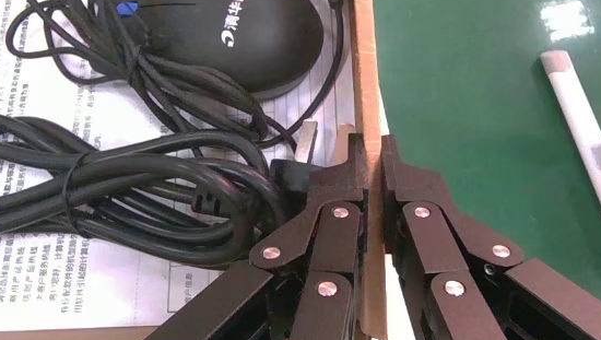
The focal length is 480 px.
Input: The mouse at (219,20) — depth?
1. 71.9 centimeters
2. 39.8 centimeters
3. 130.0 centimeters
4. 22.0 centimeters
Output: 4
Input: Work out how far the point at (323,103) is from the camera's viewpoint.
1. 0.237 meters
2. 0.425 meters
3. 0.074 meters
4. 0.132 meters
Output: 1
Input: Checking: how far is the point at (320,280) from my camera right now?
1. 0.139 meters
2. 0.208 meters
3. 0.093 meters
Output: 3
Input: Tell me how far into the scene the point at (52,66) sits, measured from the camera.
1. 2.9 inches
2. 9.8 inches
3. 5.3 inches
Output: 2
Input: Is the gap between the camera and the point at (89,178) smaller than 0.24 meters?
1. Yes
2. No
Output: 1
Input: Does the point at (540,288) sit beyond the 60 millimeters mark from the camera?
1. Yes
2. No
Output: 1
